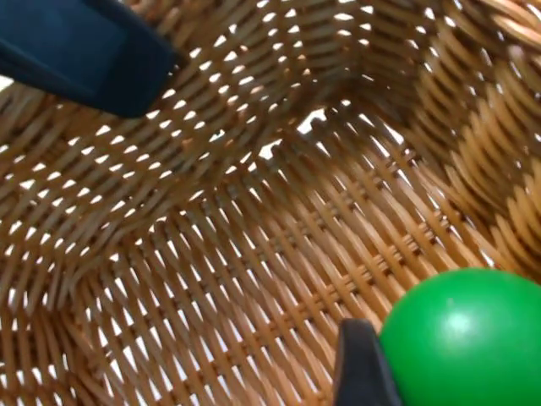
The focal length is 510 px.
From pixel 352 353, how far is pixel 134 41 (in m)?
0.089

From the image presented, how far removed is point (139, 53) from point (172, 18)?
0.048 feet

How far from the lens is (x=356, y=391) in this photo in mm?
87

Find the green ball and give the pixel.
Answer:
[470, 337]

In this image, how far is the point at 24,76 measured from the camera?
12.4cm

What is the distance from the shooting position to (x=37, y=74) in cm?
12.4

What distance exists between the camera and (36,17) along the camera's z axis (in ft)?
0.385

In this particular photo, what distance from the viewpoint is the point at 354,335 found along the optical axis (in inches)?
4.22

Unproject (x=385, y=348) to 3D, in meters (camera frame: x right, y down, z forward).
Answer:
(0.023, 0.026, 0.104)

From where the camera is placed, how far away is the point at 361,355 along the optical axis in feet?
0.324

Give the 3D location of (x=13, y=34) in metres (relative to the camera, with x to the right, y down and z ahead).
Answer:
(-0.058, -0.041, 0.117)

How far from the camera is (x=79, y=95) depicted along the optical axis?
13.0 cm

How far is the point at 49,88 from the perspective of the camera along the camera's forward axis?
0.420 feet
